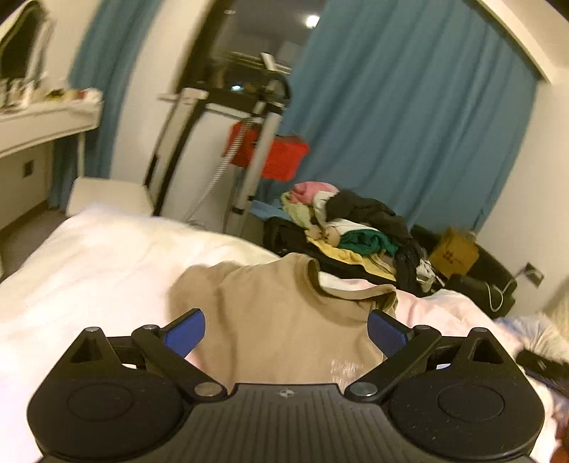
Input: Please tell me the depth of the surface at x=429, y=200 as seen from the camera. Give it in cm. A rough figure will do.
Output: About 160 centimeters.
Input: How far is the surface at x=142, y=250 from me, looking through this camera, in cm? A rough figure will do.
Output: About 37 centimeters.
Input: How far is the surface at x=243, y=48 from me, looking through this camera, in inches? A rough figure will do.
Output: About 50 inches.
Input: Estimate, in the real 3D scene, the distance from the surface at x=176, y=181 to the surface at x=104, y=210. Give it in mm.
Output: About 1191 millimeters.
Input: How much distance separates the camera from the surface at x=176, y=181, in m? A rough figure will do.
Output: About 1.49 meters.
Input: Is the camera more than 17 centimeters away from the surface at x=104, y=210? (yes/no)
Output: Yes.
